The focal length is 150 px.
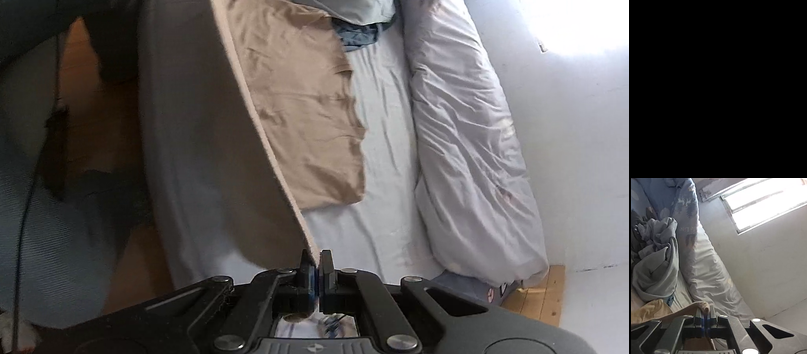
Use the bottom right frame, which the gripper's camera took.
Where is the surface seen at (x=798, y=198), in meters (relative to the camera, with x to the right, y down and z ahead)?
(0.978, -0.819, 1.504)

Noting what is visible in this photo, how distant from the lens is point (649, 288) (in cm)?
54.5

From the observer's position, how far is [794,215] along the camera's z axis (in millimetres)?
1511

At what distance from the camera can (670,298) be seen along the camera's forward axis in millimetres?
694

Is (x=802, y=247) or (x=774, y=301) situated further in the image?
(x=774, y=301)

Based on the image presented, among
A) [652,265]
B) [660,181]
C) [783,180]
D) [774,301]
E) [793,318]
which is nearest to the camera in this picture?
[652,265]

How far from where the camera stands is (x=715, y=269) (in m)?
1.222

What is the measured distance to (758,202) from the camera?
1.553 metres

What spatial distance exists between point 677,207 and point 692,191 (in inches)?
6.43

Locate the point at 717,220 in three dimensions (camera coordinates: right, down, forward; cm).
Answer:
(-0.6, -48.4, 153.9)

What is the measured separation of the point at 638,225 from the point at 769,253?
1.385m

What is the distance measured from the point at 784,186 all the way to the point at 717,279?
133.1 centimetres

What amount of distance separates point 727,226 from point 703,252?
23.27 inches

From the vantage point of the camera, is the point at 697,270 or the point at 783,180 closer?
the point at 697,270

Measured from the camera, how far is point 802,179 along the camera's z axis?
4.679 ft

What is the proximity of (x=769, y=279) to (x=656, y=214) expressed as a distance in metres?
1.374

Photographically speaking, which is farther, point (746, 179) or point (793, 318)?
point (793, 318)

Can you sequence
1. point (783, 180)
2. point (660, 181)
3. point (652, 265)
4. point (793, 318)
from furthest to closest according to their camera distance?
point (793, 318) > point (783, 180) > point (660, 181) > point (652, 265)

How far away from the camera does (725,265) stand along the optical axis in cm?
166.3

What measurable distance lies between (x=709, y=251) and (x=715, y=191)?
62.8 cm

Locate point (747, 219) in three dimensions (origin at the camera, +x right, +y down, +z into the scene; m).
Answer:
(0.325, -0.519, 1.609)

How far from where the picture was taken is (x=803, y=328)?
1390mm

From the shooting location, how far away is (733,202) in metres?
1.568
